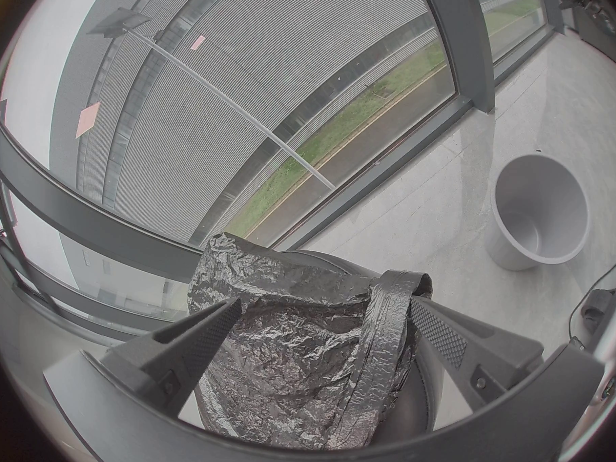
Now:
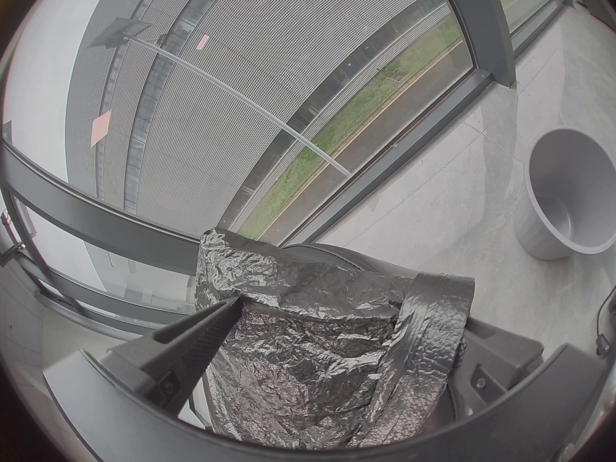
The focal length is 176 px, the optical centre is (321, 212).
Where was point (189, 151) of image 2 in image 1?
[173, 152]
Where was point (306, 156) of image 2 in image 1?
[290, 166]
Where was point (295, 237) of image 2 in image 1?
[279, 245]
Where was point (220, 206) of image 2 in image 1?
[199, 209]
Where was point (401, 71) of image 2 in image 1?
[388, 89]
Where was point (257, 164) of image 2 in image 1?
[241, 170]
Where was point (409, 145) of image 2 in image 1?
[390, 161]
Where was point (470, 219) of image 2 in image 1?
[444, 234]
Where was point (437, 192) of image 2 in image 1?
[414, 207]
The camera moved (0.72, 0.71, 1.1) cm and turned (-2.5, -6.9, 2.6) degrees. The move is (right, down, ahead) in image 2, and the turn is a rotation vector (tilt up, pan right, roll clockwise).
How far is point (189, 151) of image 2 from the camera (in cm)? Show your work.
Match in image 1: (173, 152)
Lens distortion: too large to triangulate
Estimated depth ≈ 47.0 cm
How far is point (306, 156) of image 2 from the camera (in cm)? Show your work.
Match in image 1: (290, 166)
Lens distortion: small
Corrected for the turn = (290, 166) rotated by (2.5, 6.9, -2.6) degrees = (309, 159)
Disparity in x = 309 − 306 = 3 px, too small to triangulate
Estimated depth ≈ 60.8 cm
